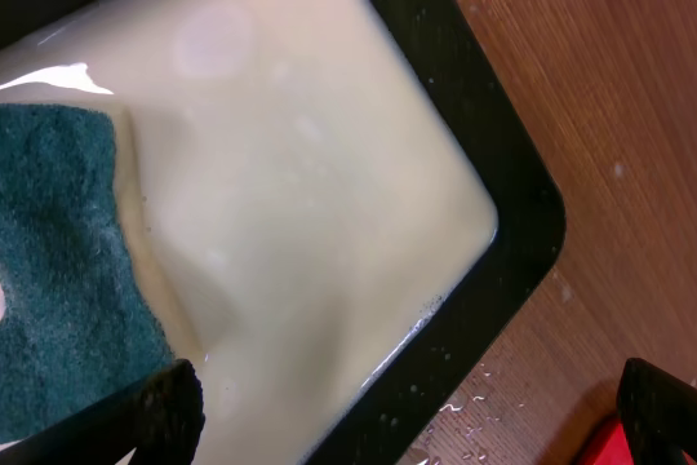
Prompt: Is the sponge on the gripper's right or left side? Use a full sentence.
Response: In the photo, the sponge is found to the left of the gripper.

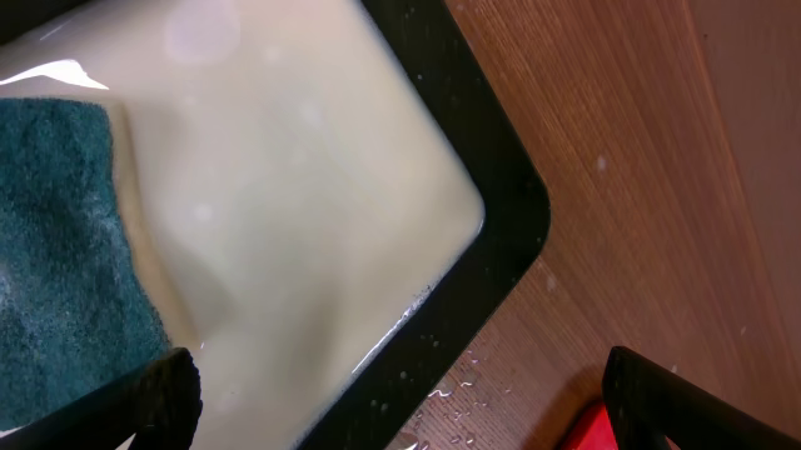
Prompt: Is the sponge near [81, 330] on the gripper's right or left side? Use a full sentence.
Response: In the photo, the sponge is found to the left of the gripper.

